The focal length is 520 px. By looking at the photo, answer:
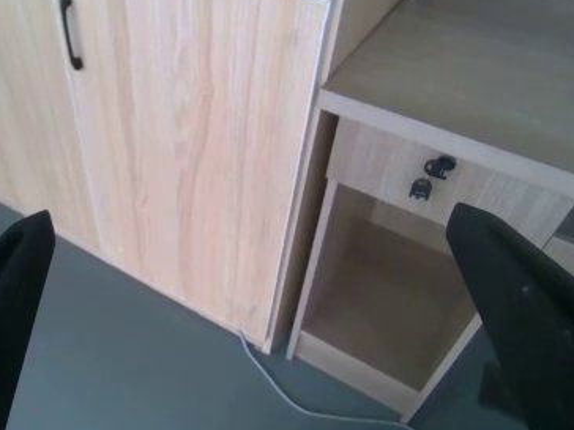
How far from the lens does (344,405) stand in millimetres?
1012

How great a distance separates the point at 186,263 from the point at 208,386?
0.253 m

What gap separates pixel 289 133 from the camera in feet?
2.258

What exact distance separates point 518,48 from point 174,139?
477 mm

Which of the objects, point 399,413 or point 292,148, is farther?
point 399,413

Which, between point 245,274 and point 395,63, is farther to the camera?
point 245,274

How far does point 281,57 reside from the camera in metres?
0.631

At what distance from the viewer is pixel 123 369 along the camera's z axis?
100.7 centimetres

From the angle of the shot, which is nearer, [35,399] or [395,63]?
[395,63]

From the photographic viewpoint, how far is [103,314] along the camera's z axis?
1.085m

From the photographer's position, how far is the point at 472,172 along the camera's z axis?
624 millimetres

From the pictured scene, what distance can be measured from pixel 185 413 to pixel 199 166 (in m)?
0.490

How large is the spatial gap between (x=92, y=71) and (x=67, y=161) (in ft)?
0.811

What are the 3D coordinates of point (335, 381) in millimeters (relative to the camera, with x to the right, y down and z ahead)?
(91, 333, 1040)

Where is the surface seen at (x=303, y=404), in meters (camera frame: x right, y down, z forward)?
(0.029, 0.368, 1.005)

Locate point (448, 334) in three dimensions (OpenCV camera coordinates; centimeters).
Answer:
(26.4, 20.4, 91.8)

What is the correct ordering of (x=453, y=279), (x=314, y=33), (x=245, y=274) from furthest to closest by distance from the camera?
(x=453, y=279) → (x=245, y=274) → (x=314, y=33)

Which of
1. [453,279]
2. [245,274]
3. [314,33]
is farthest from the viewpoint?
[453,279]

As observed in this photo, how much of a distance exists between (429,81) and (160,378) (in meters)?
0.726

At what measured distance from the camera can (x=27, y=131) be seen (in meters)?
0.964

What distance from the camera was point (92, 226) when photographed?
105.2 centimetres

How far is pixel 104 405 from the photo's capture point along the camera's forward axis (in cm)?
95.4

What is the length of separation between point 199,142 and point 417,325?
1.806 ft
